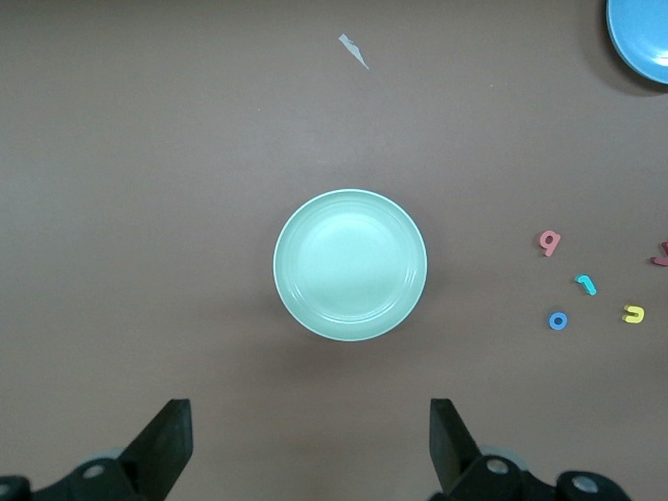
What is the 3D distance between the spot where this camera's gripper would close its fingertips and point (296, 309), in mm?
370

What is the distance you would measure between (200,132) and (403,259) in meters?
0.313

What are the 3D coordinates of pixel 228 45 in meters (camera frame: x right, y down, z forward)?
(-0.139, -0.267, 0.511)

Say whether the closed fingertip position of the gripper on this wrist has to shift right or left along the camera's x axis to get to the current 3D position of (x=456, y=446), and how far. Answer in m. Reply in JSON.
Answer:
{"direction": "right", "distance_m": 0.045}

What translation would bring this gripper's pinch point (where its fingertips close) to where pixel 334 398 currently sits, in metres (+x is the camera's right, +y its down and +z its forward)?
(0.006, 0.140, 0.406)

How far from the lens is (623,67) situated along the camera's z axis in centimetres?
51.9

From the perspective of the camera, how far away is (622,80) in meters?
0.521

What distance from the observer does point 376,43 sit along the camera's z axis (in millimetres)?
513

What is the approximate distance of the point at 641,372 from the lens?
1.867 feet

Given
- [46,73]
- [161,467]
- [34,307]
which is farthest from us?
[34,307]

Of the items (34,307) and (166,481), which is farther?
(34,307)

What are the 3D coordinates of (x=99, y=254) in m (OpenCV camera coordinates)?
(-0.321, -0.001, 0.543)

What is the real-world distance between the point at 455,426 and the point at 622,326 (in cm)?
56.8

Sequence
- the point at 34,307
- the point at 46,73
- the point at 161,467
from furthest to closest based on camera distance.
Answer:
1. the point at 34,307
2. the point at 46,73
3. the point at 161,467

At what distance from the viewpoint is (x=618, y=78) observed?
52.1 cm

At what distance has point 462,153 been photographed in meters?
0.531

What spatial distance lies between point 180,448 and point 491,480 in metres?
0.102

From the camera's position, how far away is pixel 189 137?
20.67 inches

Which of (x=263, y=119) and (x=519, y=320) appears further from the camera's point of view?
(x=519, y=320)

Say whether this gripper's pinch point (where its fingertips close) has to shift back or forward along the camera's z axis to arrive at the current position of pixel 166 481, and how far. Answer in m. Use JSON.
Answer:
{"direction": "back", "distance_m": 0.038}

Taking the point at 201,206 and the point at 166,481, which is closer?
the point at 166,481

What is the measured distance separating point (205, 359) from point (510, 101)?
21.16 inches

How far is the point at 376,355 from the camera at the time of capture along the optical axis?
1.848ft

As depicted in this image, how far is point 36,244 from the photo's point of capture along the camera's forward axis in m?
0.541

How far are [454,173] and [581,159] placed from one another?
171mm

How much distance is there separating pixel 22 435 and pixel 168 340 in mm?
257

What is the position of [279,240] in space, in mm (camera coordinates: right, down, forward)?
(-74, -18, 516)
